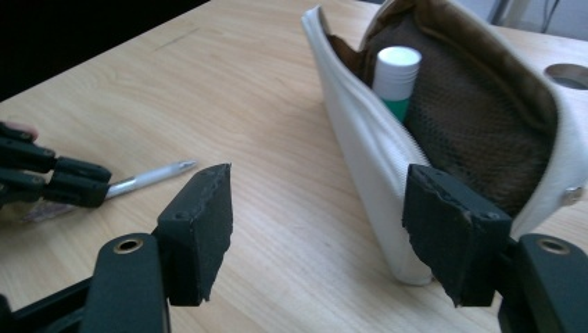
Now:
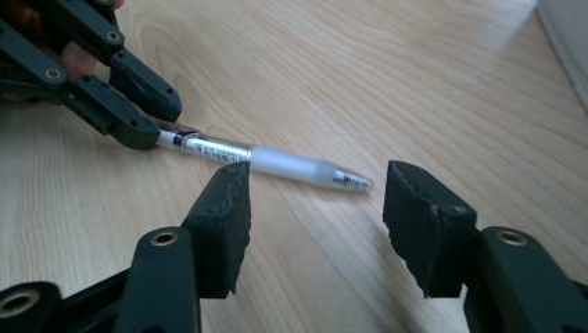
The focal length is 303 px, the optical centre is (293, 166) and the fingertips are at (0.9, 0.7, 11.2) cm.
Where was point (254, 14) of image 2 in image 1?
[146, 133]
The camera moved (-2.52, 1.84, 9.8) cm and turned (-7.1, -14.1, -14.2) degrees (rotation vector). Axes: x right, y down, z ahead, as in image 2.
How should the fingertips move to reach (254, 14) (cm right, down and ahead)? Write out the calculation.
In image 1: (146, 133)
Lens distortion: small
Corrected for the turn = (146, 133) rotated by (7.1, 14.1, 14.2) degrees = (243, 74)
Shift in y = 74 - 14 = 60 px
Pixels from centre = 74 - 166 = -92 px
Depth = (focal length · move down - pixels from centre · move ahead) / shift = (303 · 1.84 - (-92) · 9.8) / 60 = (557.52 - (-901.6)) / 60 = 1459.12 / 60 = 24.3 cm
Right of the camera = (x - centre x) · depth / focal length = (254 - 293) · 24.3 / 303 = -3.1 cm
Down from the camera = (y - centre y) · depth / focal length = (14 - 166) · 24.3 / 303 = -12.2 cm
Offset = (right, down, depth) - fingertips = (-3.1, -12.2, 24.3) - (0.9, 0.7, 11.2) = (-4.0, -12.9, 13.1) cm
If I closed now, would that point be between the fingertips? no
